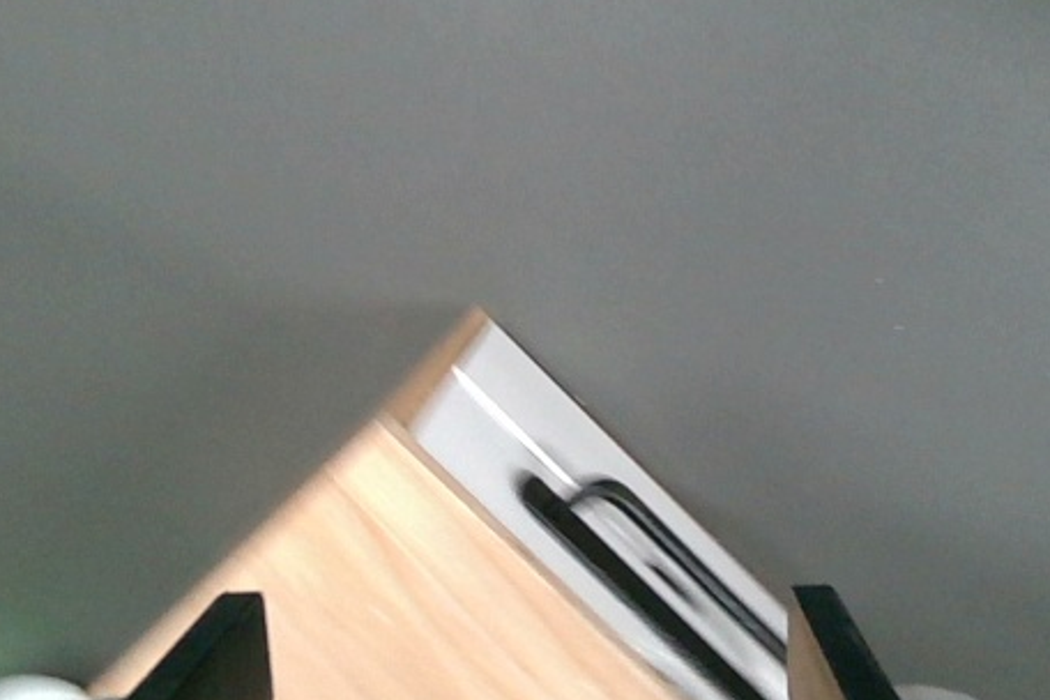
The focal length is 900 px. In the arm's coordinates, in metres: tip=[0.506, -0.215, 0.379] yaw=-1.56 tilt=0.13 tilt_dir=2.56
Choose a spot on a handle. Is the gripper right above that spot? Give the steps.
Handle: at (625, 581)
Going straight down, the gripper lands at: (616, 286)
Offset right in the image ~ 0.009 m
Offset up in the image ~ -0.110 m
Image right, in the arm's axes = (cos(yaw), sin(yaw)) = (cos(-1.56), sin(-1.56)) = (0.011, -1.000)
Image up, in the arm's axes = (-sin(yaw), cos(yaw)) = (1.000, 0.011)
Move = offset right * image right + offset up * image up = 0.009 * (0.011, -1.000) + (-0.110) * (1.000, 0.011) = (-0.110, -0.010) m
Goal = tip + move = (0.506, -0.215) + (-0.110, -0.010) = (0.396, -0.225) m
Distance to move = sqrt((-0.110)**2 + (-0.010)**2) = 0.110 m
Lined up (within 0.02 m)? 0.110 >= 0.02, so no
